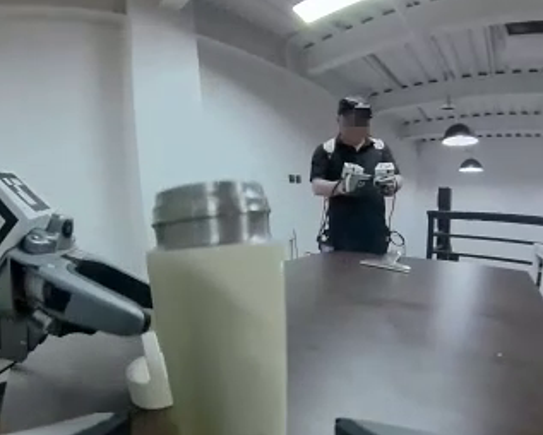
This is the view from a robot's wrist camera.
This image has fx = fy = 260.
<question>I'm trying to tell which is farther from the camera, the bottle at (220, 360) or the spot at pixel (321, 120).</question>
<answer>the spot at pixel (321, 120)</answer>
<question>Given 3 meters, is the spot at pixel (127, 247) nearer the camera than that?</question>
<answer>yes</answer>
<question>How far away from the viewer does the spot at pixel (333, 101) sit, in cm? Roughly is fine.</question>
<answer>roughly 356 centimeters</answer>
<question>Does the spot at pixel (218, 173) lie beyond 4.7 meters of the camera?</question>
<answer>no</answer>
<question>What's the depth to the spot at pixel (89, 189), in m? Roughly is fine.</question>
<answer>roughly 1.46 meters</answer>
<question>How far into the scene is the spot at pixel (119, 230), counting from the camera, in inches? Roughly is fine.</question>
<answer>roughly 62 inches</answer>
